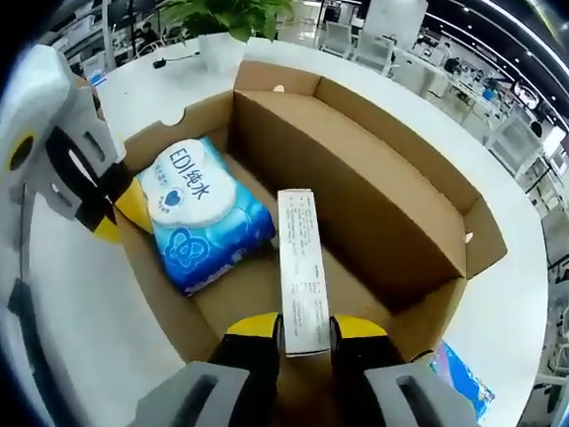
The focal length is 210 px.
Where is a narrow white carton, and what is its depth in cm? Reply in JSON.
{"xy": [304, 291], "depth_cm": 12.5}
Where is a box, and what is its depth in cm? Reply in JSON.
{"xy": [398, 212], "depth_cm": 13.2}
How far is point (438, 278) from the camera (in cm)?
12.6
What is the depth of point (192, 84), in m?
0.400
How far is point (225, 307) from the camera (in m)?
0.164
